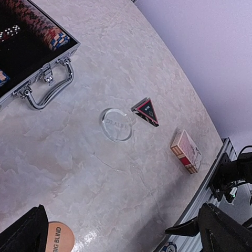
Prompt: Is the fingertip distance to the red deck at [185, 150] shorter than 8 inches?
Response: No.

